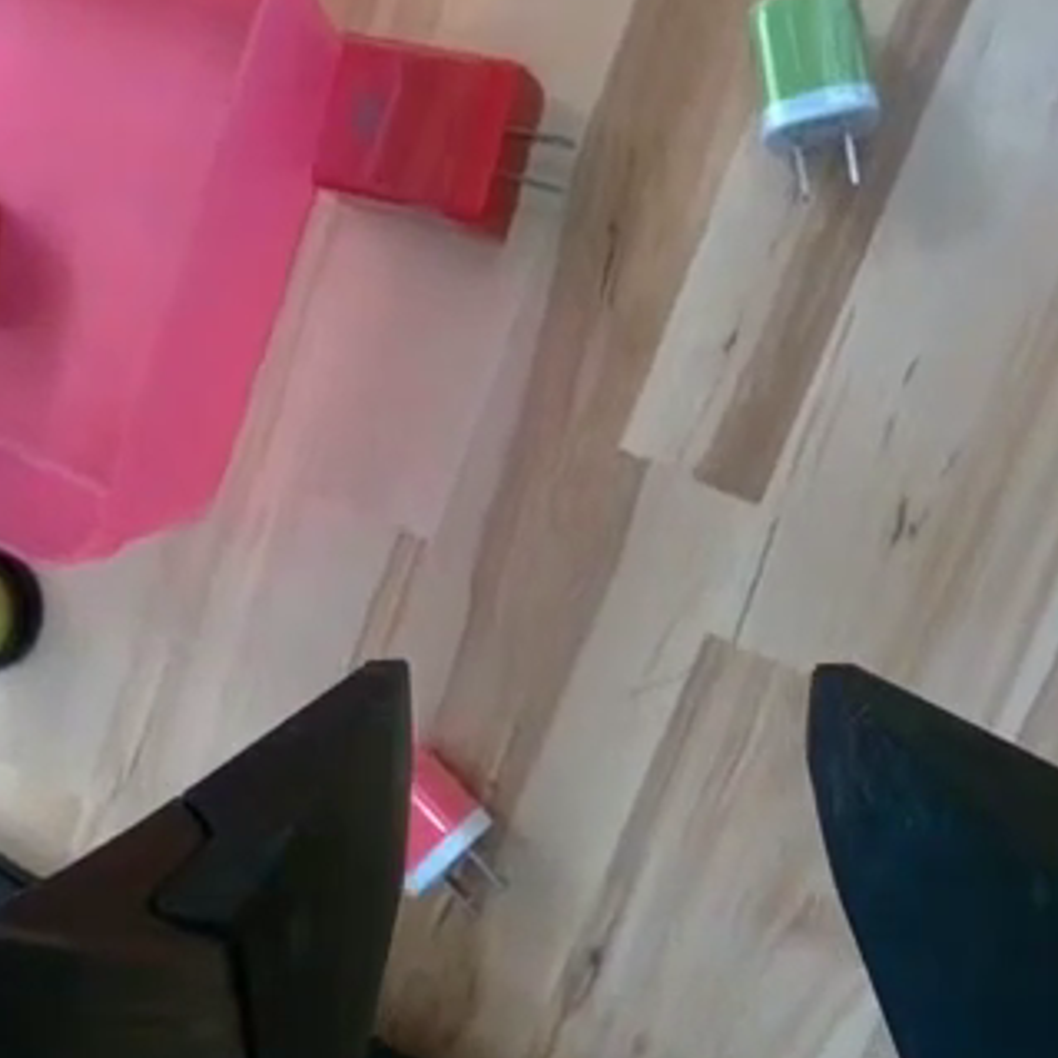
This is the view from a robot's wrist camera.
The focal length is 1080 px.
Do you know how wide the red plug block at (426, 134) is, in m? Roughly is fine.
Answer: Best guess: 0.04 m.
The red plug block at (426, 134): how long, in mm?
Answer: 72 mm, roughly.
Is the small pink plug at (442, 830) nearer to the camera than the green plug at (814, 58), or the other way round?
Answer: The green plug, it seems.
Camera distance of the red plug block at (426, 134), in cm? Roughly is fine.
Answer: The red plug block at (426, 134) sits about 30 cm away.
